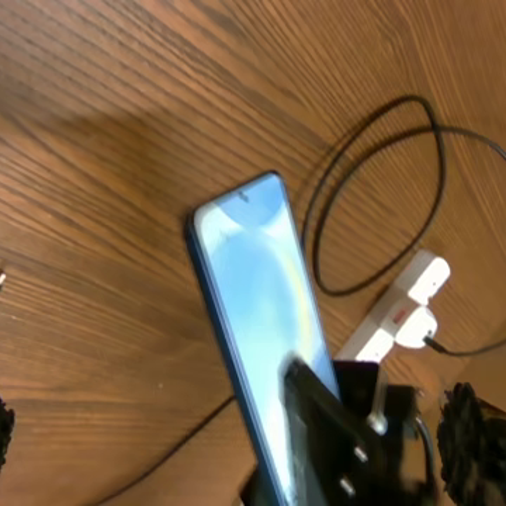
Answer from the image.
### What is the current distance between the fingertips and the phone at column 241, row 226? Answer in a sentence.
Measured at the fingertips, my distance to the phone at column 241, row 226 is 106 millimeters.

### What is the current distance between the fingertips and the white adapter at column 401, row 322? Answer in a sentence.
Measured at the fingertips, my distance to the white adapter at column 401, row 322 is 442 millimeters.

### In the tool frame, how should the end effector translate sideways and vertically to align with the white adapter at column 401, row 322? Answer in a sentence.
Aligning the claw with the white adapter at column 401, row 322 in the gripper's frame takes 184 millimeters right and 213 millimeters down.

